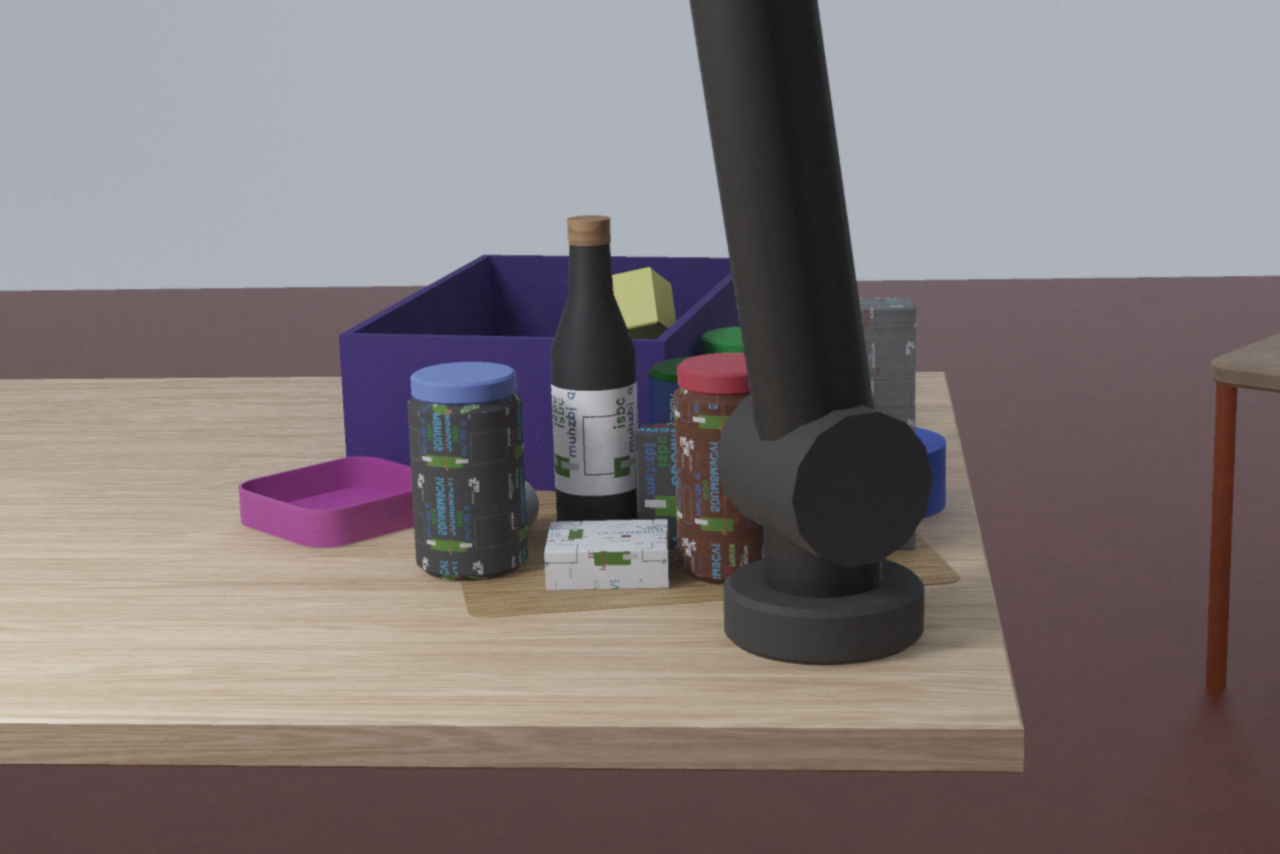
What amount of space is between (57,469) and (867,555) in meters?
0.799

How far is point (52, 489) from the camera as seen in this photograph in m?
1.768

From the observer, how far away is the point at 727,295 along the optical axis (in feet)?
6.241

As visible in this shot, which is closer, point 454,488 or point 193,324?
point 454,488

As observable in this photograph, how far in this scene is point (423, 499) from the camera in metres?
1.495

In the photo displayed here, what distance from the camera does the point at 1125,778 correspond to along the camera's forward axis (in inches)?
108.91

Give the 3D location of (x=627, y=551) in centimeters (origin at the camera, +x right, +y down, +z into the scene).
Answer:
(-0.8, 8.2, 146.8)

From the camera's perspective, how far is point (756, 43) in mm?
1244

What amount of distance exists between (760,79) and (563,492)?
41.5 cm

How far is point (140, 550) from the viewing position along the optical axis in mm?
1597

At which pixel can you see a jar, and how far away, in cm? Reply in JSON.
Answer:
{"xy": [467, 471], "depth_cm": 147.7}

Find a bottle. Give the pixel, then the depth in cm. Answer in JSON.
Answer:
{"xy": [593, 386], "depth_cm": 153.4}

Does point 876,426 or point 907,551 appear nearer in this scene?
point 876,426

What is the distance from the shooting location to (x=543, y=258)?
2065 millimetres

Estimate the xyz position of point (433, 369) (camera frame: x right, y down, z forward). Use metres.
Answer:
(-0.141, -0.039, 1.512)

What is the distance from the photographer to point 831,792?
274.9 centimetres

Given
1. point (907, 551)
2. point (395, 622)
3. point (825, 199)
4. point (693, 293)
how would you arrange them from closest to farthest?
point (825, 199) < point (395, 622) < point (907, 551) < point (693, 293)

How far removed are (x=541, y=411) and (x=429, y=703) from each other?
18.06 inches

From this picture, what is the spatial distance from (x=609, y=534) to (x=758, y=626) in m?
0.200
